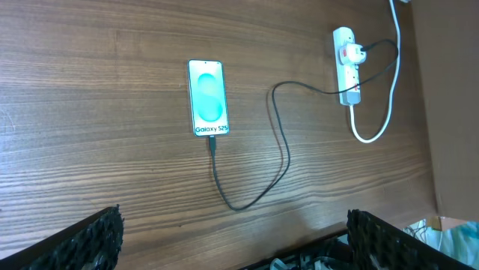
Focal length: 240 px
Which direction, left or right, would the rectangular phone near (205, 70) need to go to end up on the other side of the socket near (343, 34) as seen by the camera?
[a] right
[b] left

[a] right

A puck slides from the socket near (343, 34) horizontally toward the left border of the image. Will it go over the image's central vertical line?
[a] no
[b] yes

[b] yes

